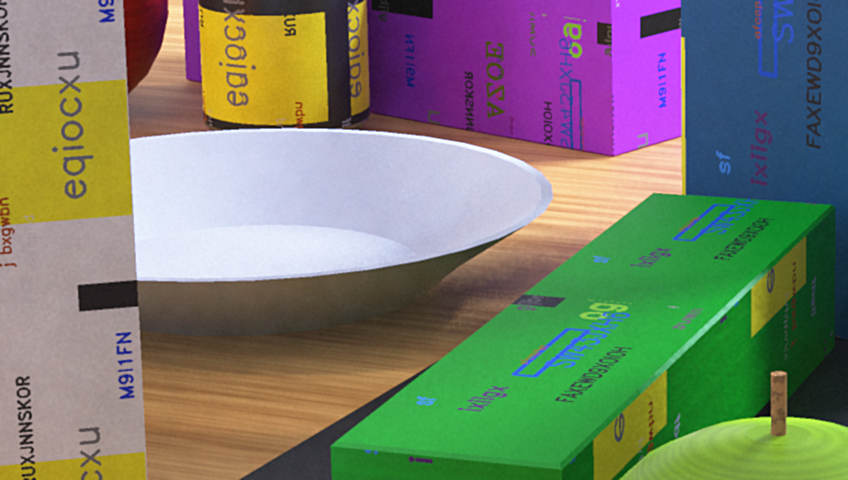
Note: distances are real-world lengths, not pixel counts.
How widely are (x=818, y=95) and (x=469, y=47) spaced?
0.817 ft

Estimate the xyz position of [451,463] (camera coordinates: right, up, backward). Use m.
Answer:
(0.005, -0.042, -0.603)

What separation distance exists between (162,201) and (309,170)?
4.3 cm

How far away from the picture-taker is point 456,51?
1.020 metres

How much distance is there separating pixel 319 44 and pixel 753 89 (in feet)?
0.766

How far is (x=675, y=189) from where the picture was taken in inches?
37.18

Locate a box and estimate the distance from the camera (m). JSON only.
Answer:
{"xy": [620, 349], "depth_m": 0.664}

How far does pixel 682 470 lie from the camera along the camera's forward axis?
51.5 cm

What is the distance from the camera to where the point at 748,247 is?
2.423 feet

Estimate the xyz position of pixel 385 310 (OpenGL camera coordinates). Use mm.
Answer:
(-10, -18, -823)

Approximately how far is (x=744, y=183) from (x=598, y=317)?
0.131 meters

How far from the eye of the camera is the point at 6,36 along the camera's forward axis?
53.4cm

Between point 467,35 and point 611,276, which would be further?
point 467,35

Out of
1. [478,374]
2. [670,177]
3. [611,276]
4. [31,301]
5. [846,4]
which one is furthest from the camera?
[670,177]

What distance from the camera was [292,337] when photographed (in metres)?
0.808

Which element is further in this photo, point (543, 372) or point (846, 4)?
point (846, 4)

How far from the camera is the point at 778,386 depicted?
1.695 feet

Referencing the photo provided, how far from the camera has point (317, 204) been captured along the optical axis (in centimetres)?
90.5
